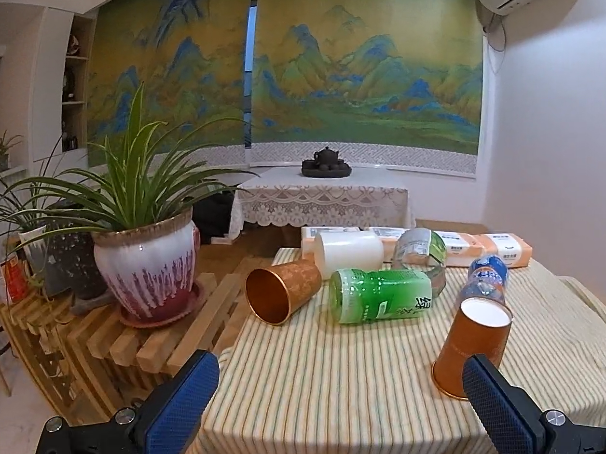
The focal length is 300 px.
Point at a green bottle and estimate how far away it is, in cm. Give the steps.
Pixel: (381, 295)
Edges: (380, 271), (380, 319)
Size in the image = 319 - 271 = 48 px
Physical size: about 5.9 cm
Distance from the camera = focal length * physical size / size in the image = 300 * 5.9 / 48 = 36.9 cm
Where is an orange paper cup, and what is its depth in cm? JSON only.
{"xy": [473, 347], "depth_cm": 24.1}
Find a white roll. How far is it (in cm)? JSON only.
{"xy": [350, 253], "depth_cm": 44.3}
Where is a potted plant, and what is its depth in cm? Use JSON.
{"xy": [147, 265], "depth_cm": 30.9}
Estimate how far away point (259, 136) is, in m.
1.728
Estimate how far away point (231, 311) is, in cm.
45.2
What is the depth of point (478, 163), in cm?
178.1
